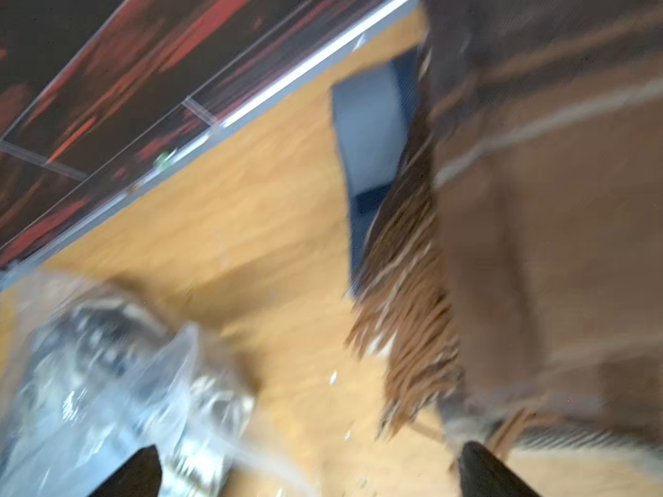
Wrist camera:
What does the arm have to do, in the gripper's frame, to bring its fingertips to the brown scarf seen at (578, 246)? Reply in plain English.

Roughly 128 mm to the right, 36 mm up and 76 mm forward.

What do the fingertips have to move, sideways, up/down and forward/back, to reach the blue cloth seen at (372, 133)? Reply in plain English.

61 mm to the right, 73 mm up and 232 mm forward from the fingertips.

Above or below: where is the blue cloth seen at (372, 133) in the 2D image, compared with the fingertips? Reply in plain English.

The blue cloth seen at (372, 133) appears above the fingertips in the 2D image.

